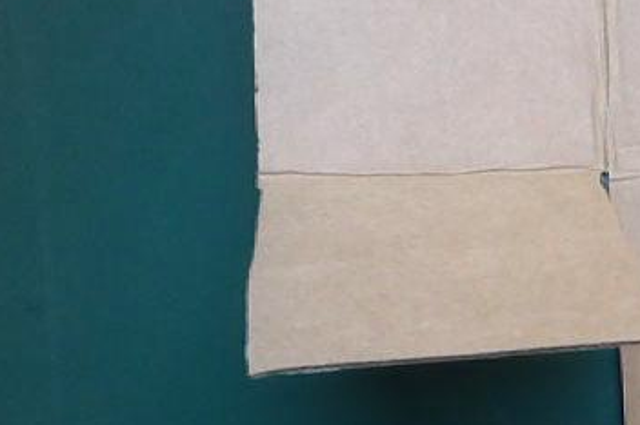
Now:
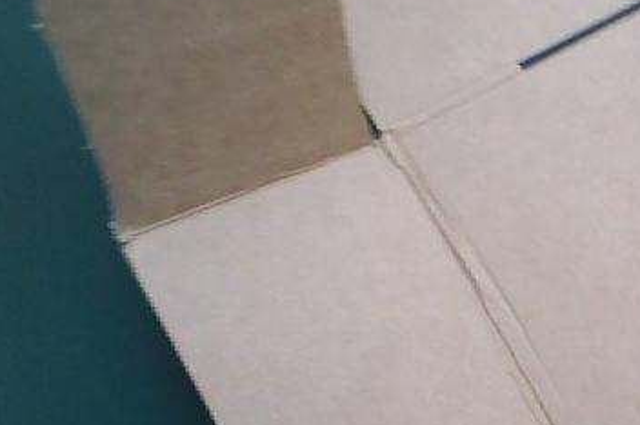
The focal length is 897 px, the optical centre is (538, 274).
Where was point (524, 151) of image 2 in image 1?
out of view
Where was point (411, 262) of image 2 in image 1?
out of view
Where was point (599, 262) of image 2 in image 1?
out of view
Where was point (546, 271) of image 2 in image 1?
out of view
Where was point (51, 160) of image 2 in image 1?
out of view
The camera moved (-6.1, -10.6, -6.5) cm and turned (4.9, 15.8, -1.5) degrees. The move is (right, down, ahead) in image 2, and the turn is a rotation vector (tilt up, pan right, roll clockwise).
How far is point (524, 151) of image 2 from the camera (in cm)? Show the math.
Match in image 1: out of view, so can't triangulate
Estimated depth ~ 34.6 cm
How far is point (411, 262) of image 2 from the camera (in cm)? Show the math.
Match in image 1: out of view, so can't triangulate
Estimated depth ~ 33.4 cm
